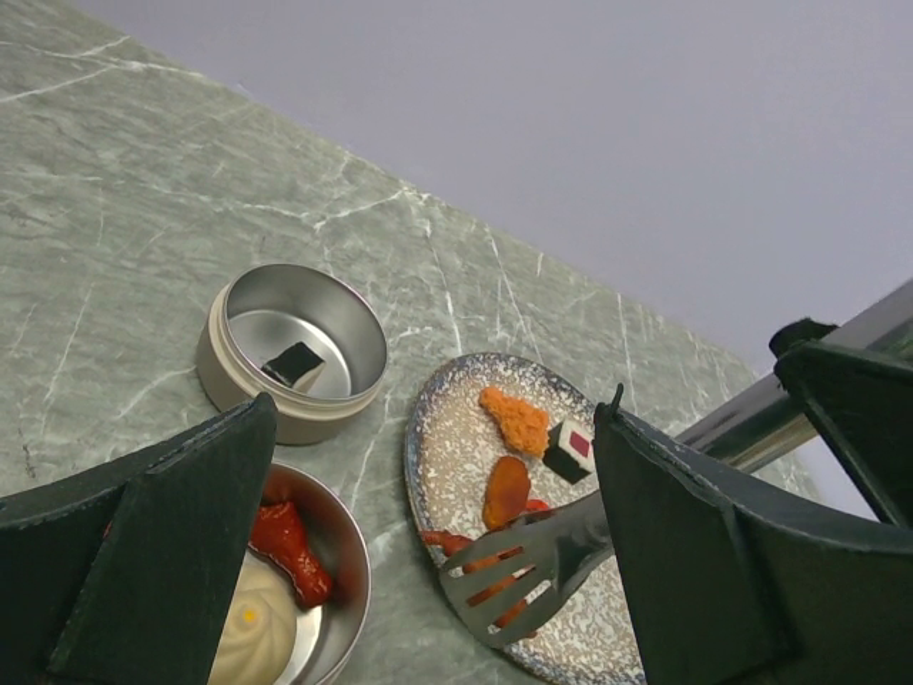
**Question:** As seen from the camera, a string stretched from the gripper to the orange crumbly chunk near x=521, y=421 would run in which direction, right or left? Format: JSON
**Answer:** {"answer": "right"}

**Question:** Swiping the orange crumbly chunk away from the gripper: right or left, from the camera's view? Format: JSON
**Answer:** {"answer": "right"}

